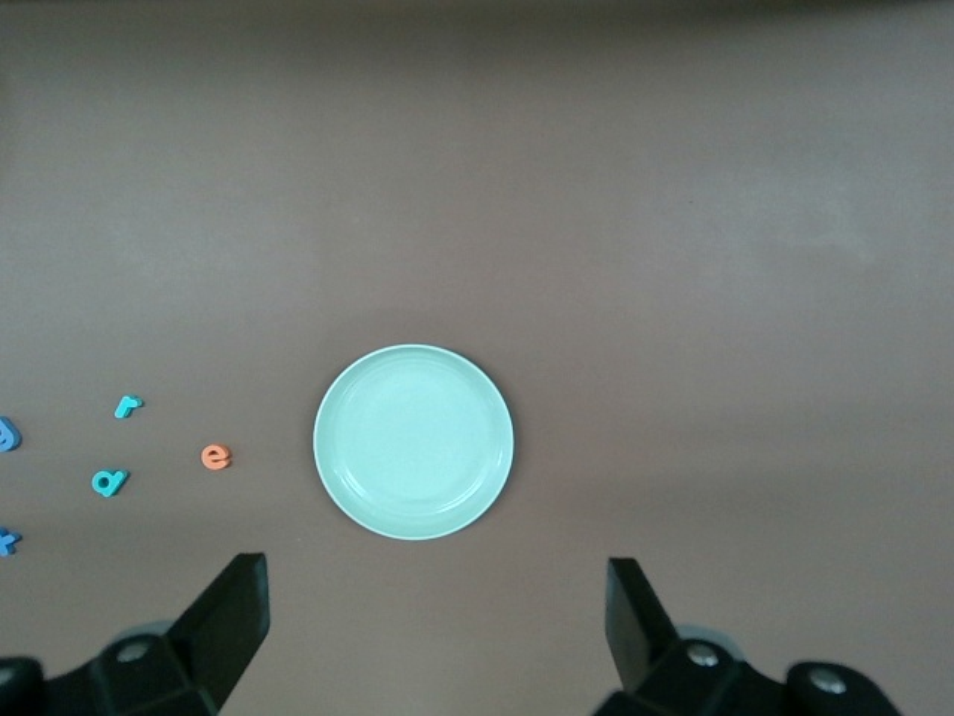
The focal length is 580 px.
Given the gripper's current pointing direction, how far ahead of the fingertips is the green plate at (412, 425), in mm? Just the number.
426
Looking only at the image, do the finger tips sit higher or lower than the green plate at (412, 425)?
lower
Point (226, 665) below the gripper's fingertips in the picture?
yes
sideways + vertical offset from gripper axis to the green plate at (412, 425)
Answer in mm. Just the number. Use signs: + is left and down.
55, 57
